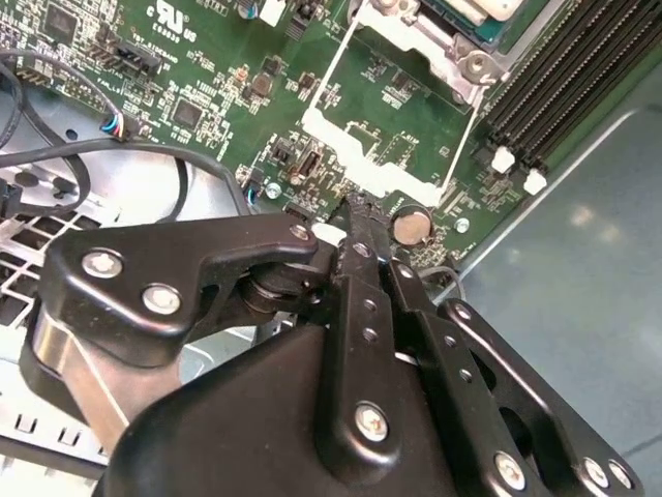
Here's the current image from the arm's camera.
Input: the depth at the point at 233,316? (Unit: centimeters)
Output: 10
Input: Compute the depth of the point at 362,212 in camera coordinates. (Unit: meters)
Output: 0.15
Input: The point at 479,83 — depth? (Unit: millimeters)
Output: 173
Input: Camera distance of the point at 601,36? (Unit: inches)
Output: 7
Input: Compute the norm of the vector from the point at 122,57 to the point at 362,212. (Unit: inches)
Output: 5
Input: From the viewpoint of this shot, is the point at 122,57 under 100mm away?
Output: No.
